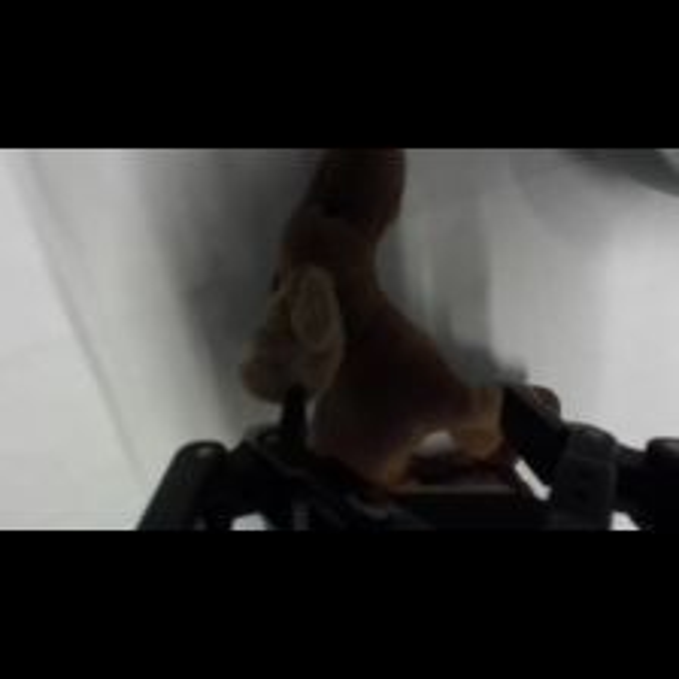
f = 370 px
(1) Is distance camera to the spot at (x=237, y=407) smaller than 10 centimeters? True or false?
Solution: false
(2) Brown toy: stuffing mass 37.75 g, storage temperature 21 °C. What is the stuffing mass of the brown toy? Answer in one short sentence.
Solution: The stuffing mass of the brown toy is 37.75 g.
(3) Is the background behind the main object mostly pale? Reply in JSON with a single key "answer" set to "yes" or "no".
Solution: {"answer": "yes"}
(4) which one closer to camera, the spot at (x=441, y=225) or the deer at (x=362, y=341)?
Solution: the deer at (x=362, y=341)
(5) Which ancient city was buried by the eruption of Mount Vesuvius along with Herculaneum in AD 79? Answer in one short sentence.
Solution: Pompeii was buried along with Herculaneum.
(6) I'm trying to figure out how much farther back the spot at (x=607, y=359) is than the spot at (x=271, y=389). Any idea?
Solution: 8.6 centimeters
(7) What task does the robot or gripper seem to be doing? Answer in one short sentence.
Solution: It seems to be grasping a brown toy animal.
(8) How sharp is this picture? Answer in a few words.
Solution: Blurry and low in detail.
